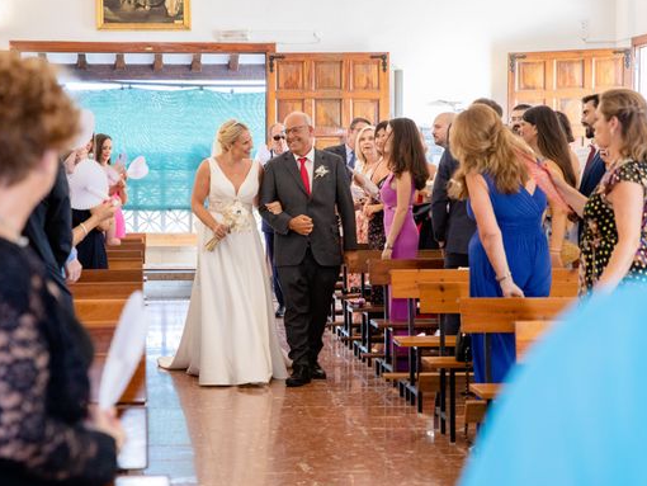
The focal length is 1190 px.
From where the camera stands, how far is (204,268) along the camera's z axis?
28.0ft

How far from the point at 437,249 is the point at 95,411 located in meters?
8.29

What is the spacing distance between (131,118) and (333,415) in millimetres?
14484

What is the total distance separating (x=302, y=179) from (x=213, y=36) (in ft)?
25.7

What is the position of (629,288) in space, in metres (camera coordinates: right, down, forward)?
(0.14, 0.02, 0.54)

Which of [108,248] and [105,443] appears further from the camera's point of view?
[108,248]

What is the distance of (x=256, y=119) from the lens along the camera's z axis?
837 inches

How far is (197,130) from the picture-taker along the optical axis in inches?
832

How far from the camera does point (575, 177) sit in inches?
294

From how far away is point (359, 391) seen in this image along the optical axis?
819 cm

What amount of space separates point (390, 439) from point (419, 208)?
10.9 ft

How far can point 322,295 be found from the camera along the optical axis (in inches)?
339

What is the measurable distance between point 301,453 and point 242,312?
7.71ft

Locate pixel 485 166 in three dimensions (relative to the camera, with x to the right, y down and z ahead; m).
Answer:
(0.84, -0.39, 6.18)

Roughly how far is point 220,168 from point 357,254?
1.24 m

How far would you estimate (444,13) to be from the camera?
1628cm

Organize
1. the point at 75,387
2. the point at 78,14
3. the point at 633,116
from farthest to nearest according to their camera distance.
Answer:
the point at 78,14 → the point at 633,116 → the point at 75,387

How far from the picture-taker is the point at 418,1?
53.4 feet

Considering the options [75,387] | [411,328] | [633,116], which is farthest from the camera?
[411,328]

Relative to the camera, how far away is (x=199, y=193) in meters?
8.53

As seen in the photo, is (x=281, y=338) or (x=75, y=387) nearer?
(x=75, y=387)

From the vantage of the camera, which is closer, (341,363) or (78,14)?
(341,363)

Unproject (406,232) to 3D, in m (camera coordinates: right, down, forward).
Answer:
(0.64, -0.08, 9.15)
